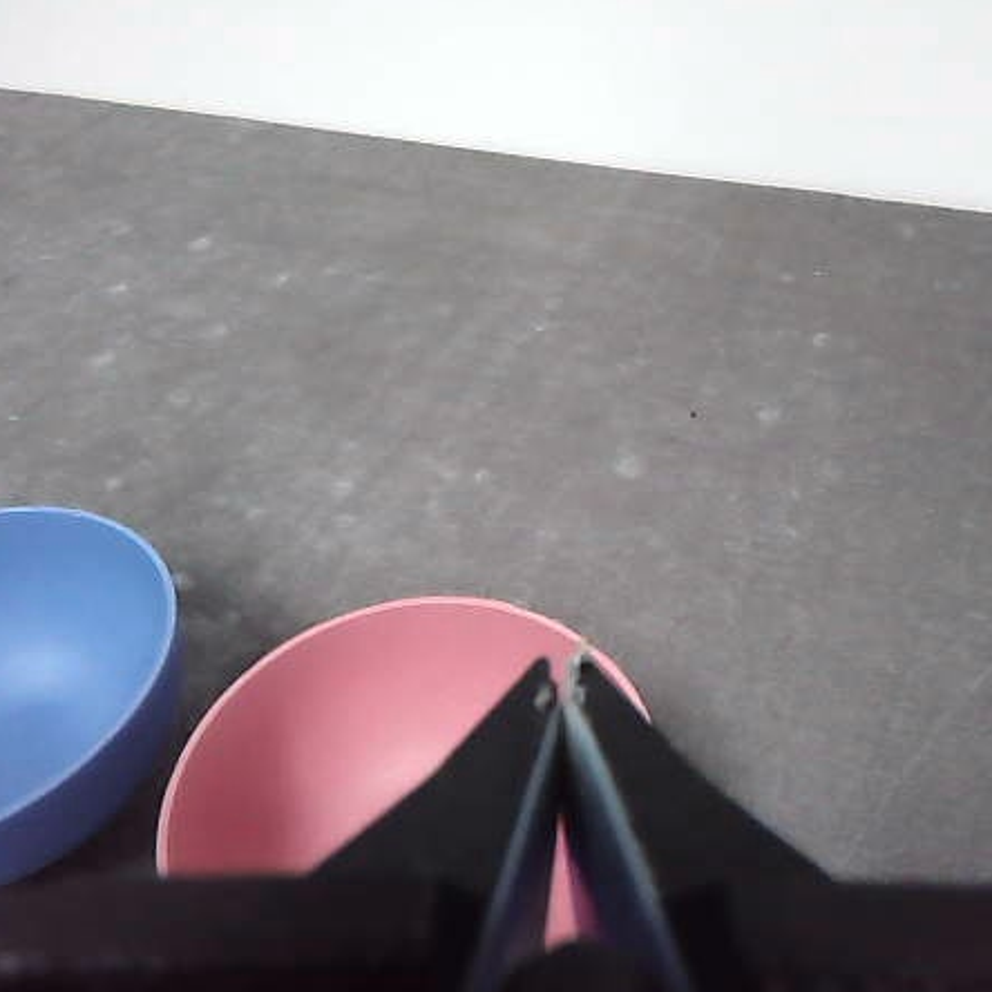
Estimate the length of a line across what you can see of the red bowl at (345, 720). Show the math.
Physical size ≈ 13.1 cm
Opposite edges: (158, 865), (494, 601)
Size in the image = sqrt((494 - 158)^2 + (865 - 601)^2) = 427 px
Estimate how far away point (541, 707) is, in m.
0.112
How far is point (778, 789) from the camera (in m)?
0.379
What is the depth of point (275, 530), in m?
0.483
